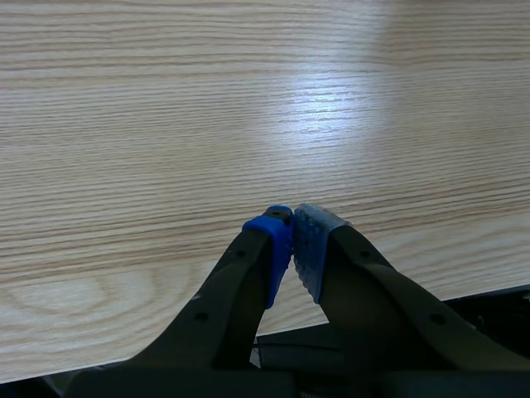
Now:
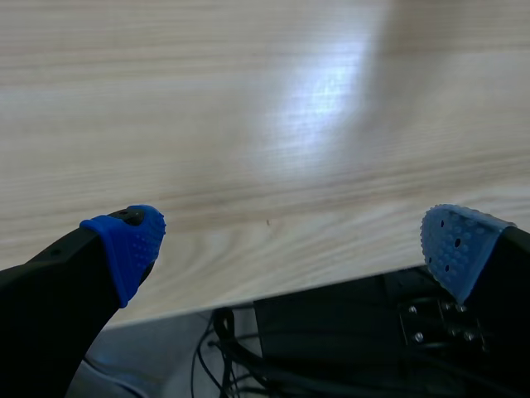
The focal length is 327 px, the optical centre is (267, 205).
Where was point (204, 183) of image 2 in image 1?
[203, 202]
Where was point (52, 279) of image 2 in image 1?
on the gripper
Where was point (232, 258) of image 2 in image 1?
hidden
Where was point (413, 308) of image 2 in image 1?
hidden
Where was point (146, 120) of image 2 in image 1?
[139, 128]
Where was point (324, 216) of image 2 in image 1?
hidden
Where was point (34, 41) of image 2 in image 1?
[15, 34]
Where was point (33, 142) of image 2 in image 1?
[11, 150]
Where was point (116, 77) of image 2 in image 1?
[107, 78]
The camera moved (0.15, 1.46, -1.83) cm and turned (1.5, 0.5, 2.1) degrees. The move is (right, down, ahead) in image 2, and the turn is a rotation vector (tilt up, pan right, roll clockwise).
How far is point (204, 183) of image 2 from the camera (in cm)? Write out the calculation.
Match in image 1: (203, 202)
Lens distortion: small
Without the rotation = (203, 202) rotated by (-1.5, -0.5, -2.1) degrees = (200, 213)
Disparity in y = 213 - 183 = 30 px
Pixels from centre = 213 - 205 = 8 px
Depth = (focal length × move down - pixels from centre × move ahead) / disparity = (327 × 1.46 - 8 × (-1.83)) / 30 = (477.42 - (-14.64)) / 30 = 492.06 / 30 = 16.4 cm
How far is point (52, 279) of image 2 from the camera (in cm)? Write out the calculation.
Match in image 1: it moves with the camera, so can't triangulate
Depth ≈ 6.8 cm
